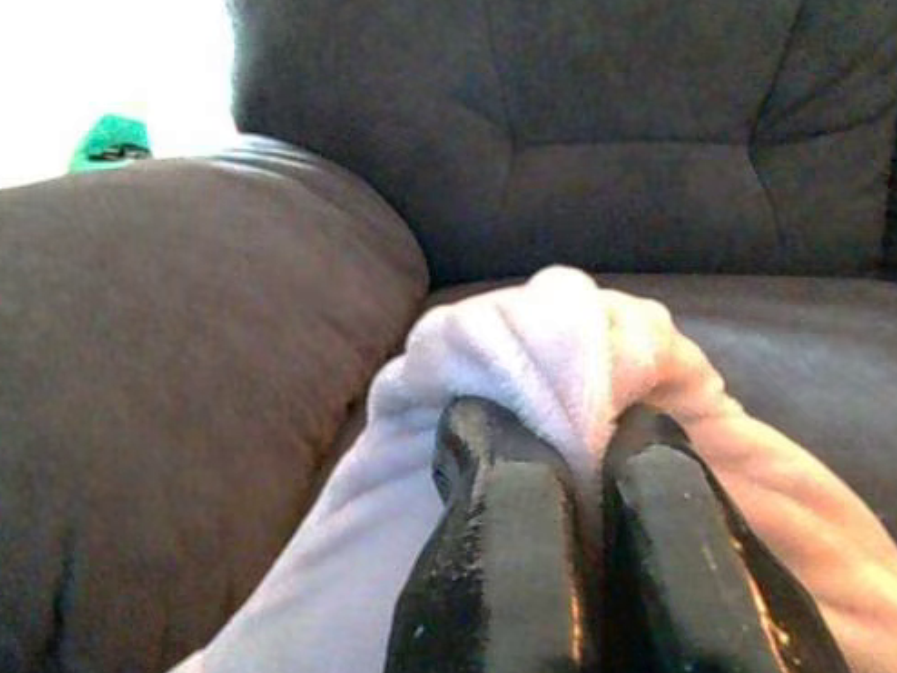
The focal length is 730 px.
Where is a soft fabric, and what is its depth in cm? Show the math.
Pixel: (630, 111)
Edge pixels: (238, 120), (894, 120)
Size in the image = 894 - 238 = 656 px
True size ≈ 61.0 cm
Distance from the camera = focal length * true size / size in the image = 730 * 61.0 / 656 = 67.9 cm
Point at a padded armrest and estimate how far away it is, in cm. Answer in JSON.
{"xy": [133, 351], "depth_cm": 30.8}
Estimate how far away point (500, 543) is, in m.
0.063
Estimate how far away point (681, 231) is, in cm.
66.2
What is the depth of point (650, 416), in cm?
9.1
